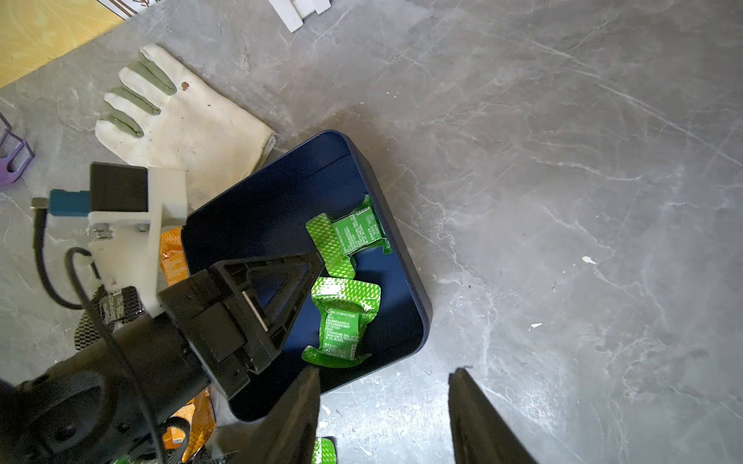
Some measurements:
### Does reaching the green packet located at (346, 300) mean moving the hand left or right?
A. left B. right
A

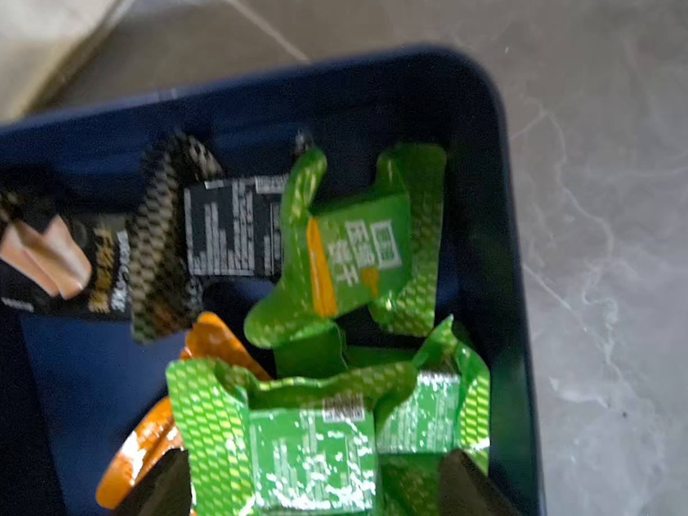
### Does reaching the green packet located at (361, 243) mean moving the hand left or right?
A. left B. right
B

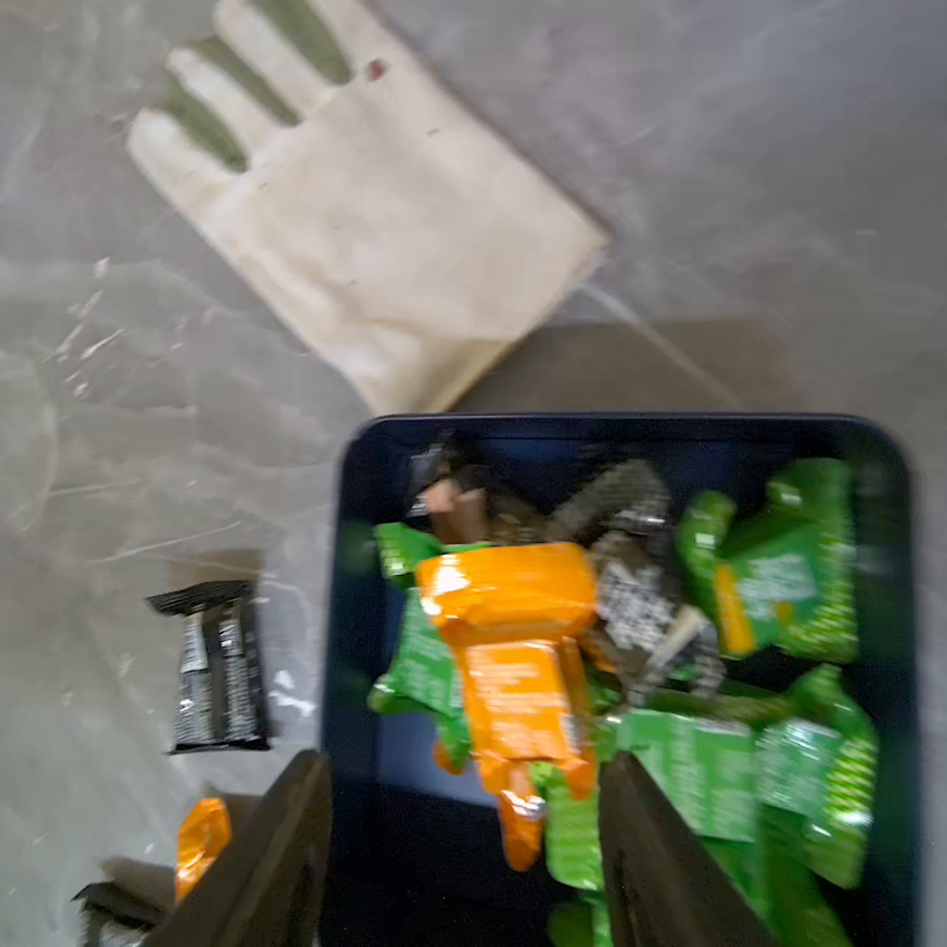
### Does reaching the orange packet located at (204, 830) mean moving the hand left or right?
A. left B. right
A

